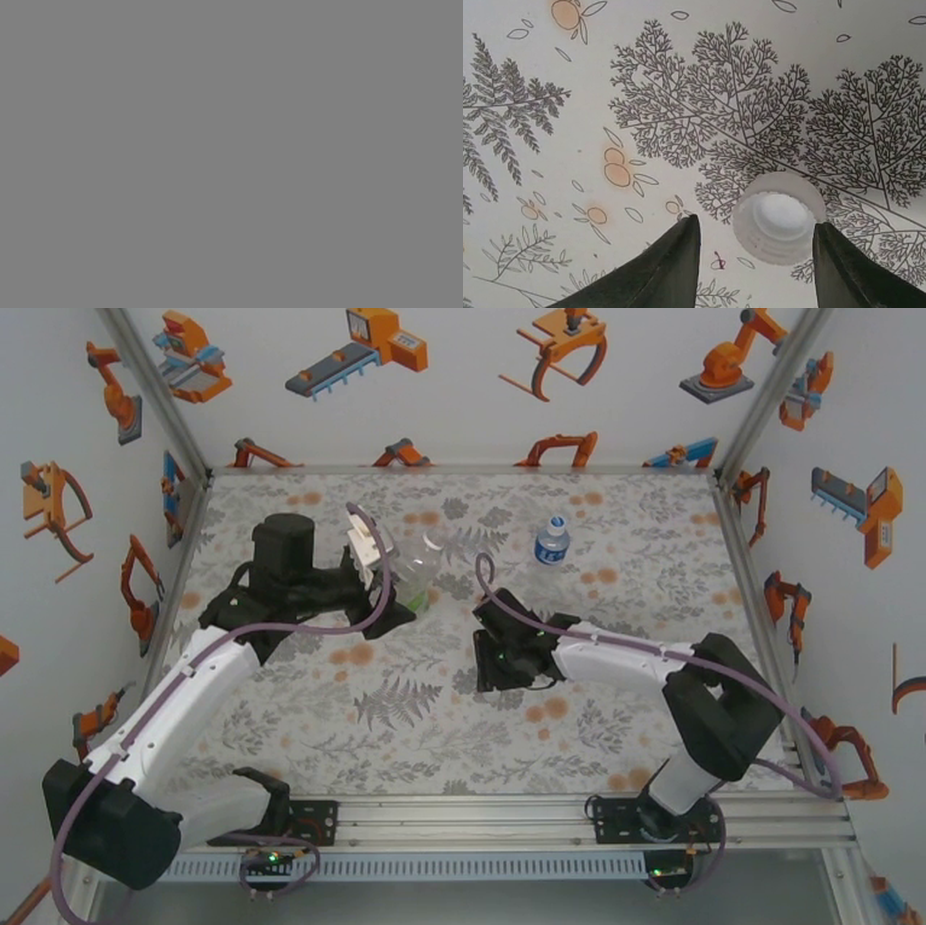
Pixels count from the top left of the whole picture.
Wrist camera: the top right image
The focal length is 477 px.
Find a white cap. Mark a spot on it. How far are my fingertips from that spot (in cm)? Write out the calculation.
Where the fingertips would meet: at (755, 230), depth ≈ 14.9 cm
White cap: at (780, 218), depth ≈ 16.2 cm
Forward = object depth − fingertip depth = 16.2 − 14.9 = 1.3 cm
Right of the fingertips ≈ 0.8 cm
Down from the fingertips ≈ -0.2 cm
Distance = √(forward² + right² + down²) = √(1.3² + 0.8² + (-0.2)²) = 1.5 cm
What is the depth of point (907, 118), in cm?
14.3
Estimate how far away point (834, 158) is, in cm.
15.5
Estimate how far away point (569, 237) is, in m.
0.204
